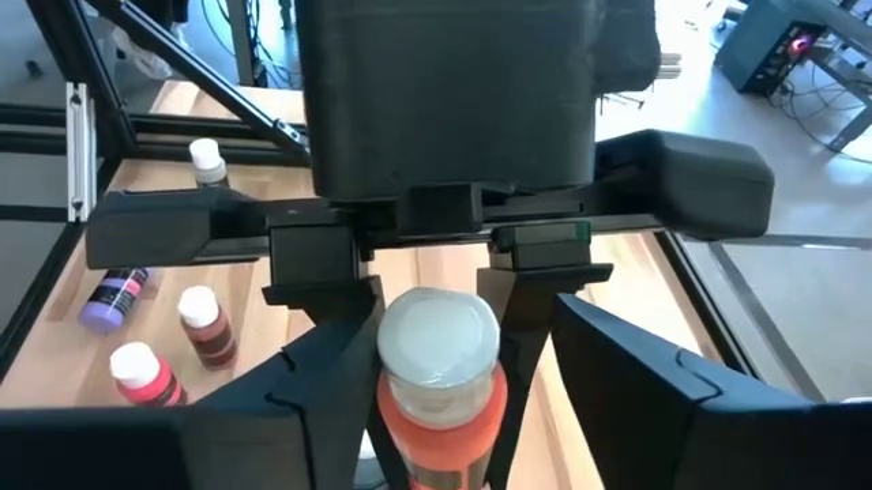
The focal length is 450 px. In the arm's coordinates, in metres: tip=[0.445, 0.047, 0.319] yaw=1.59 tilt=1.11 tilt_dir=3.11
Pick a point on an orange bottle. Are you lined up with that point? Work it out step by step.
Orange bottle: at (439, 385)
Spot straight below the gripper: (477, 316)
Error right in the image ≈ -0.009 m
Error up in the image ≈ -0.020 m
Image right, in the arm's axes = (cos(yaw), sin(yaw)) = (cos(1.59), sin(1.59)) = (-0.019, 1.000)
Image up, in the arm's axes = (-sin(yaw), cos(yaw)) = (-1.000, -0.019)
Move = error right × image right + error up × image up = -0.009 × (-0.019, 1.000) + (-0.020) × (-1.000, -0.019) = (0.020, -0.009) m
Goal = tip + move = (0.445, 0.047) + (0.020, -0.009) = (0.465, 0.038) m
Length of the move = √(0.020² + (-0.009)²) = 0.022 m
Lined up (within 0.02 m)? 0.022 ≥ 0.02, so no
